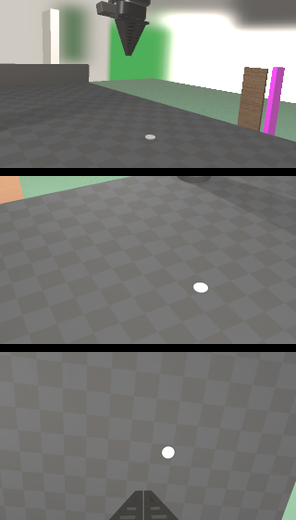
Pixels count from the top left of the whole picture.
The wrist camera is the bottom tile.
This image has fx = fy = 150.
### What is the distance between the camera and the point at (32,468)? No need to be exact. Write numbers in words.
Twenty-eight centimetres.

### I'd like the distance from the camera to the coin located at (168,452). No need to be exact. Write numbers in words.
Twenty-eight centimetres.

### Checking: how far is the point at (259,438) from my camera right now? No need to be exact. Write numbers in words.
Twenty-eight centimetres.

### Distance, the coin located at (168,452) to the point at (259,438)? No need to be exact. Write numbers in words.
Seventeen centimetres.

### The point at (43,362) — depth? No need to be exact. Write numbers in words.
Twenty-four centimetres.

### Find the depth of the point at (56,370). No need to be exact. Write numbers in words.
Twenty-four centimetres.

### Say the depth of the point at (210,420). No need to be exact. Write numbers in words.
Twenty-seven centimetres.

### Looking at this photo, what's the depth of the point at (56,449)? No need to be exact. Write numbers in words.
Twenty-eight centimetres.

